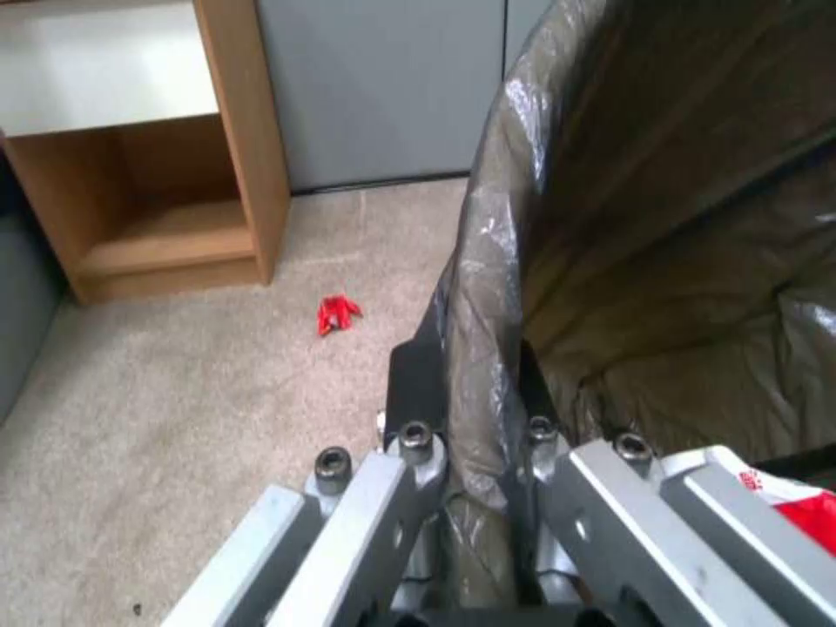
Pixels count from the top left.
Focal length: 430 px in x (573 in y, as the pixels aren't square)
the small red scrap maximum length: 80 millimeters
